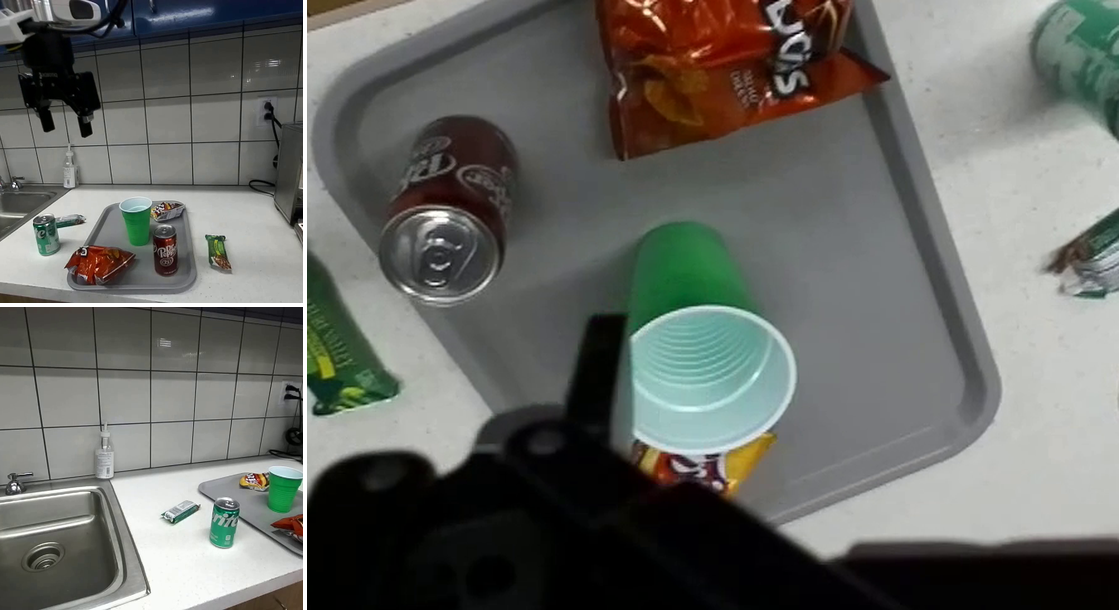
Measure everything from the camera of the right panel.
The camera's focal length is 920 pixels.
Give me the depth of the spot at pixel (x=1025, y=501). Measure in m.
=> 0.715 m
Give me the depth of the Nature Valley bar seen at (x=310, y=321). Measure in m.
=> 0.523 m
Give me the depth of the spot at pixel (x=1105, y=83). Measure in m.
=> 0.431 m
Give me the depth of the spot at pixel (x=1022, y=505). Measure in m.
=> 0.718 m
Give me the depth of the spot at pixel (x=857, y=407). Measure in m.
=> 0.638 m
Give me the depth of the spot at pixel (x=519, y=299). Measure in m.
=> 0.557 m
